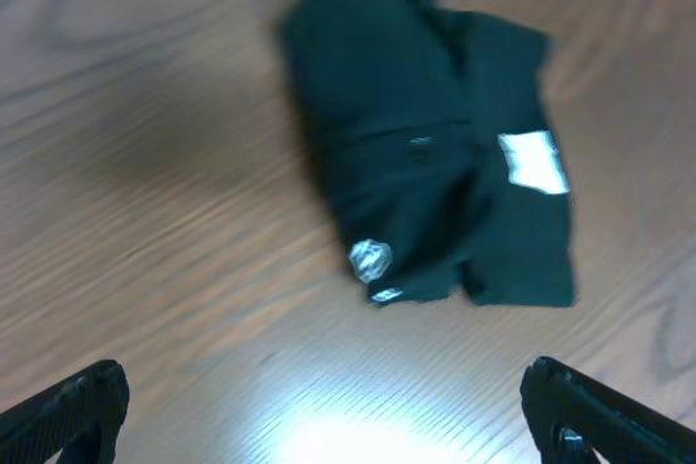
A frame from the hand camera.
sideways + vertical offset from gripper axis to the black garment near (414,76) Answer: Right: 0.052 metres, up: 0.047 metres.
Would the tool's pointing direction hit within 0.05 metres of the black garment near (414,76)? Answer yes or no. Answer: No.
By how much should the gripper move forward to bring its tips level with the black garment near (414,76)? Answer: 0.189 metres.
